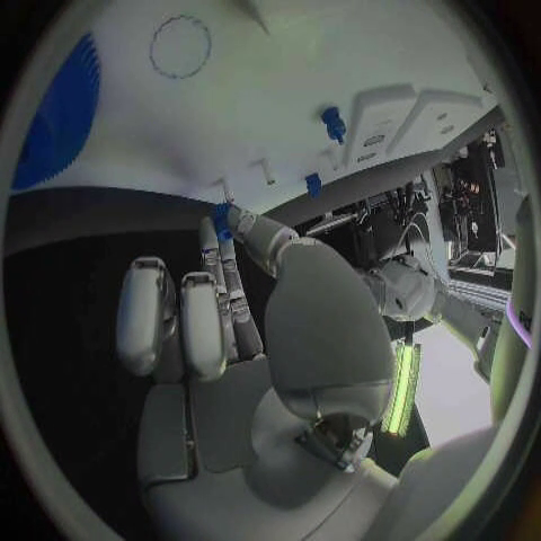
Operator: What distance separates the spot at (294, 124) from the camera in centimetres? Round it. Digits only.
Robot: 9
Operator: Find the distance between the spot at (144, 167) and the camera. (in centimetres) Round it. Digits only.
Robot: 7
Operator: farther from camera: the spot at (236, 116) than the spot at (312, 133)? True or false?
Robot: false
Operator: Along the viewing direction, how far away is the spot at (361, 129) in centimetres? Round it. Digits only.
Robot: 9
